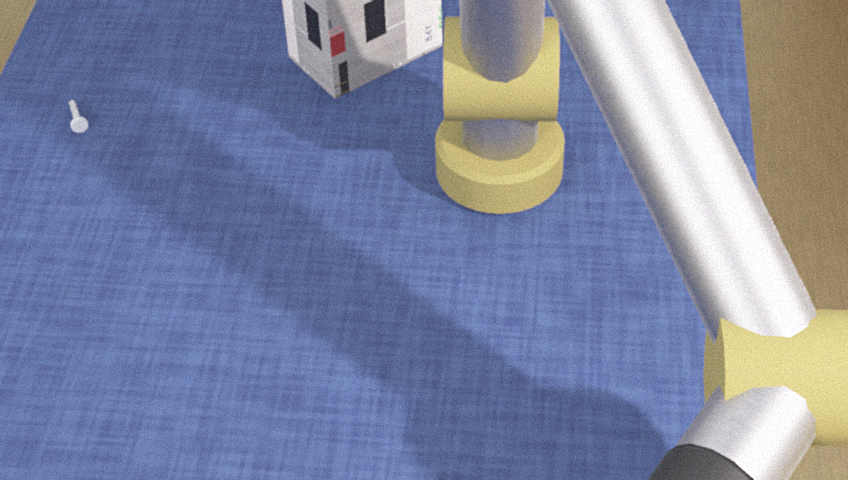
Question: How far away from the viewer does the bolt near [77, 120] sit?
Options: 217 mm | 600 mm | 999 mm | 361 mm
Answer: 999 mm

Question: How far apart are pixel [503, 185] and the bolt near [77, 120] in real space, point to point?
Options: 318 mm | 654 mm
Answer: 318 mm

Question: Estimate depth: pixel [567, 207].
Options: 941 mm | 3135 mm | 1717 mm
Answer: 941 mm

Question: Compare the depth of pixel [795, 292] and pixel [795, 131]; which is closer to the camera?
Options: pixel [795, 131] | pixel [795, 292]
Answer: pixel [795, 292]

Question: How far from the camera would you say pixel [753, 414] is?
Options: 636 mm | 359 mm
Answer: 636 mm

